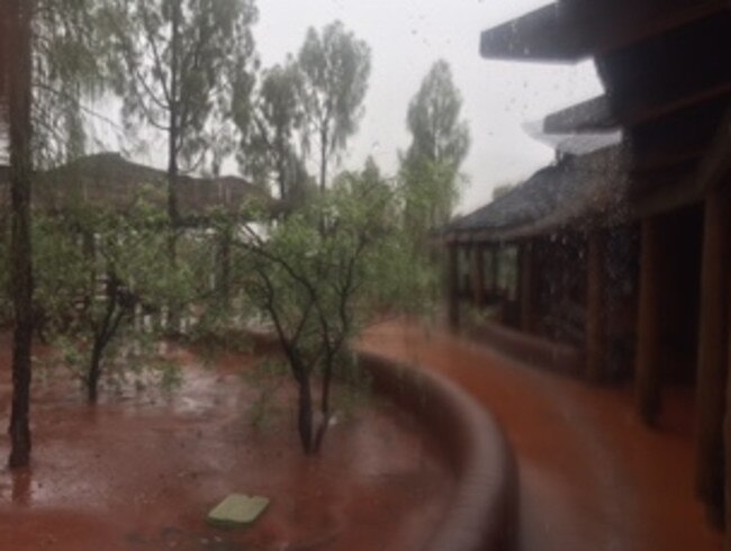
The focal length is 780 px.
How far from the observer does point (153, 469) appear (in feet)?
25.0

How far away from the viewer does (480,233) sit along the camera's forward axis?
15.5 meters

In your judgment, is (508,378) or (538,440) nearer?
(538,440)

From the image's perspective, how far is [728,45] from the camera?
5.16m

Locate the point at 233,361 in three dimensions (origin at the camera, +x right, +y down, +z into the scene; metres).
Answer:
(-2.38, 1.55, 13.98)

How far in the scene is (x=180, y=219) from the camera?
12008 millimetres

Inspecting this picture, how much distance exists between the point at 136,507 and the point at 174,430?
2.53 m

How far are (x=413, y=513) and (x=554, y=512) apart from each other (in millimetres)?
1196

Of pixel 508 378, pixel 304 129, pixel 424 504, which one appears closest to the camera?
pixel 424 504

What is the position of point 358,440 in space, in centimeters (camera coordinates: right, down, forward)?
(-8, 184, 869)

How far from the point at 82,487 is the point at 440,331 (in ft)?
36.3

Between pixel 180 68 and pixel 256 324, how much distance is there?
12.8 m

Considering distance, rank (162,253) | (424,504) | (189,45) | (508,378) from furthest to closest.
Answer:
(189,45), (508,378), (162,253), (424,504)

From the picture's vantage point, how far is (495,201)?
17.3 metres

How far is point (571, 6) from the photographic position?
411 cm

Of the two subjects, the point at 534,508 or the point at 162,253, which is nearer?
the point at 534,508

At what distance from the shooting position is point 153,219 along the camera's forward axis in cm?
973

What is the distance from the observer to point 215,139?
20.8m

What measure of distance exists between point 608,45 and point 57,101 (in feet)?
16.3

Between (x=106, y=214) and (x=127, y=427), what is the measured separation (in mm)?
2733

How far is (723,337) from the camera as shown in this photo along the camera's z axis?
5762 mm

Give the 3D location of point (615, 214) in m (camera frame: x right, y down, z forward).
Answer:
(2.82, -0.69, 8.75)

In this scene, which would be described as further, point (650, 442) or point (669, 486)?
point (650, 442)
